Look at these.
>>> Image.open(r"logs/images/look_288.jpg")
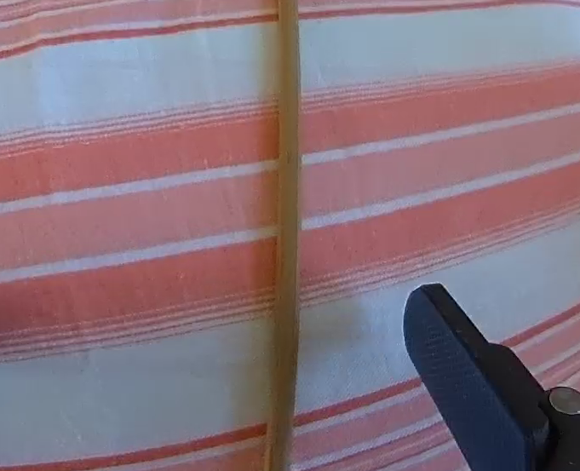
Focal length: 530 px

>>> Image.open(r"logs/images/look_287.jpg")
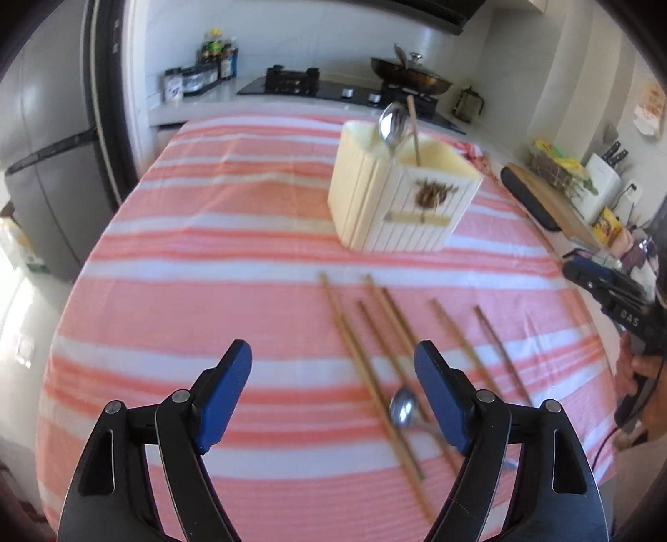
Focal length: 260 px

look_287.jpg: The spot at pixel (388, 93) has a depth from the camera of 75.8 centimeters.
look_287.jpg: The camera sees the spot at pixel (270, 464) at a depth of 15.4 centimeters.
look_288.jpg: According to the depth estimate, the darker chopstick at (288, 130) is 13.6 centimeters from the camera.
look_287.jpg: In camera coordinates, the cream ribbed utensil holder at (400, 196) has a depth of 25.0 centimeters.
